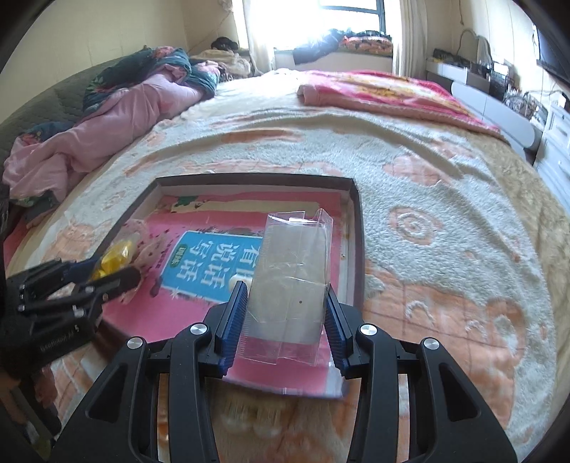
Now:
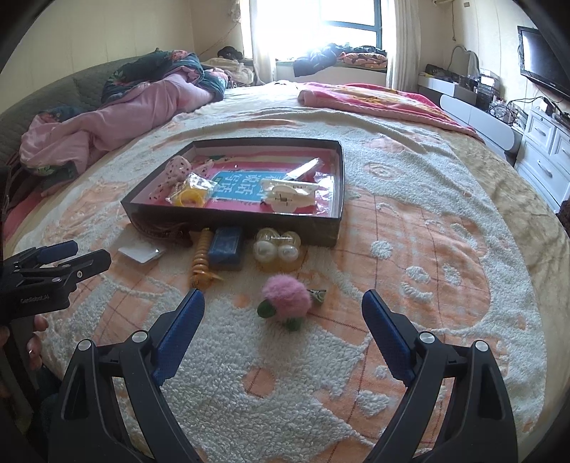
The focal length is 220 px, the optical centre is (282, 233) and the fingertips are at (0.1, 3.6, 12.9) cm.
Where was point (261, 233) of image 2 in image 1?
[230, 404]
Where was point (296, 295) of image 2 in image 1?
out of view
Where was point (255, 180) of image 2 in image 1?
[229, 256]
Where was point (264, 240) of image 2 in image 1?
[232, 416]
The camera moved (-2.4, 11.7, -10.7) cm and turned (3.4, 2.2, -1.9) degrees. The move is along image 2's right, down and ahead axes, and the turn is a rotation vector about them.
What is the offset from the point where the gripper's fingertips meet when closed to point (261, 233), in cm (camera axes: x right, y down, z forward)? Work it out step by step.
Same point in image 1: (230, 404)
Lens distortion: too large to triangulate
Depth by eye ≈ 21.1 cm
Right of the camera = (x - centre x) × depth / focal length = (261 - 282) × 21.1 / 220 = -2.0 cm
Down from the camera = (y - centre y) × depth / focal length = (233 - 233) × 21.1 / 220 = 0.0 cm
Offset = (right, down, depth) - fingertips = (-2.0, 0.0, 21.1) - (0.1, 3.6, 12.9) = (-2.1, -3.6, 8.2) cm
Would closing now pinch that exact spot? no
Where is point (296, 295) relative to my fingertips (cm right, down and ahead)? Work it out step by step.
Same point in image 1: out of view, so can't triangulate
Depth by eye ≈ 15.4 cm
Right of the camera = (x - centre x) × depth / focal length = (296 - 282) × 15.4 / 220 = 1.0 cm
Down from the camera = (y - centre y) × depth / focal length = (295 - 233) × 15.4 / 220 = 4.3 cm
Offset = (right, down, depth) - fingertips = (1.0, 4.3, 15.4) - (0.1, 3.6, 12.9) = (0.9, 0.7, 2.5) cm
Would closing now pinch that exact spot? no
